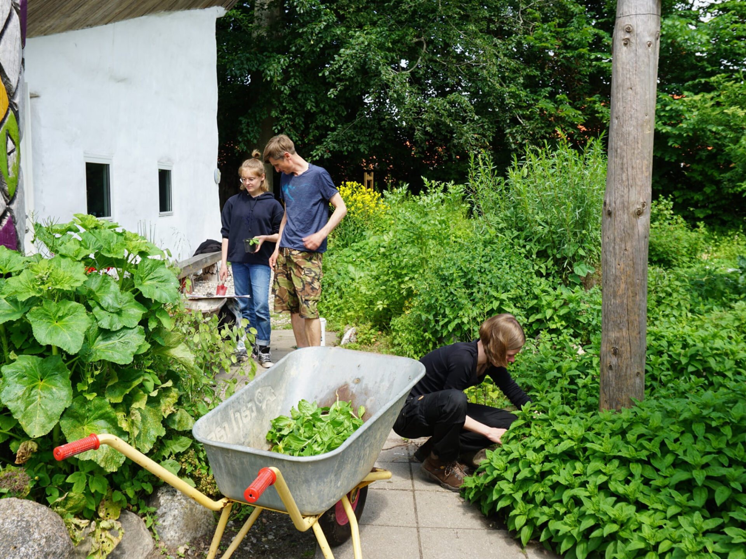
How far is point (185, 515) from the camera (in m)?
2.930
